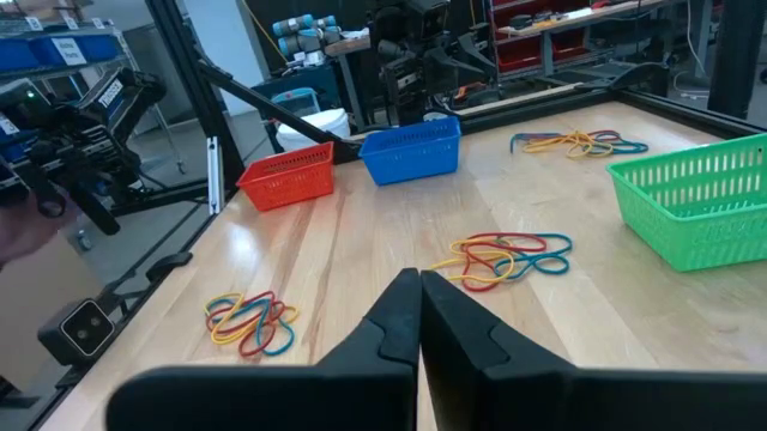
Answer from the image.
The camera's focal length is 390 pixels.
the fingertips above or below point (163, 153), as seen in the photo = below
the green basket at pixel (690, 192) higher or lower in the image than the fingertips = higher
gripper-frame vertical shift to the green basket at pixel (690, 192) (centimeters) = down: 4.9
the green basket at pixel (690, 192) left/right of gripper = right
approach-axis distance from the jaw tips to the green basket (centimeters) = 25.0
